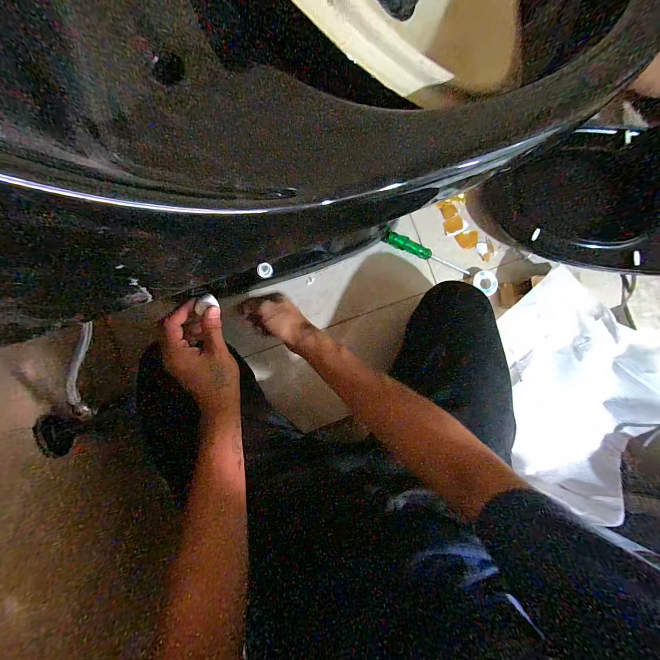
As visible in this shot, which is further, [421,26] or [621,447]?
[621,447]

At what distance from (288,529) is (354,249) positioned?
1.506ft

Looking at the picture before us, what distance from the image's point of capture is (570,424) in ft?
2.329

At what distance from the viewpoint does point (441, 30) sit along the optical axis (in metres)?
0.296

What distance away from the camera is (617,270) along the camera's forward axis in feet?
2.126

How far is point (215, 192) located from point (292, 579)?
455 mm

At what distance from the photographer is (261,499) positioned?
39.4 cm

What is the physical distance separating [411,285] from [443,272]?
0.069 metres

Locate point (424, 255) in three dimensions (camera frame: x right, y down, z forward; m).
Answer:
(0.184, -0.146, 0.594)

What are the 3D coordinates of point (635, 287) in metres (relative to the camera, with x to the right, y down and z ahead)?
(0.657, -0.091, 0.654)

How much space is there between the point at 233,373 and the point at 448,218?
52.3 centimetres

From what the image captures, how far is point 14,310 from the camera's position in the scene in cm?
26.4

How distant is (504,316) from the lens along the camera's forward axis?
610 millimetres

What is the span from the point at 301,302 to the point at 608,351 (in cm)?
63.5

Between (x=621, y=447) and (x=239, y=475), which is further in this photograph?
(x=621, y=447)

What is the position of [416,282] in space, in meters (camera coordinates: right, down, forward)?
(0.174, -0.095, 0.613)

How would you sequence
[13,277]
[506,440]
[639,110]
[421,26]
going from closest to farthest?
[13,277] < [421,26] < [506,440] < [639,110]

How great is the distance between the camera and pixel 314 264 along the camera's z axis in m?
0.568

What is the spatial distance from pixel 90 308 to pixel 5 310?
0.227ft

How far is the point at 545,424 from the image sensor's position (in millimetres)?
722

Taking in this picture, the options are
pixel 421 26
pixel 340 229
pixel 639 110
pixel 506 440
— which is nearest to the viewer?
pixel 421 26

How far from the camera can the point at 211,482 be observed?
1.099 ft

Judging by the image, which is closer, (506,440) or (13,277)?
(13,277)
